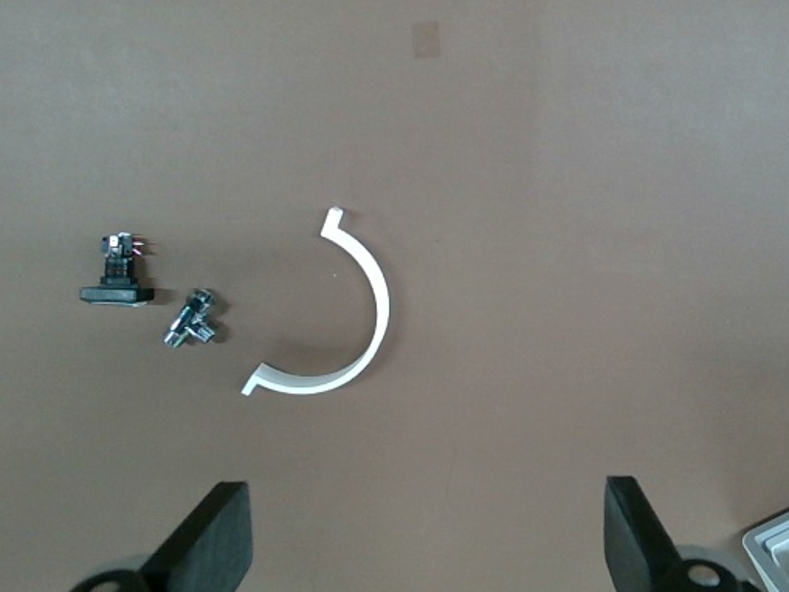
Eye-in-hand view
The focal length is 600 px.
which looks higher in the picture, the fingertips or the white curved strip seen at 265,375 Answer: the white curved strip seen at 265,375
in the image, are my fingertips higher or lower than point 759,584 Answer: higher
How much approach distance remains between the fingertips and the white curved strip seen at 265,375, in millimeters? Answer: 393mm
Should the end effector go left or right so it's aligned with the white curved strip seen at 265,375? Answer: left
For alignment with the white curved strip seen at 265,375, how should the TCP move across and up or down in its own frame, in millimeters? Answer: left 181mm, down 76mm
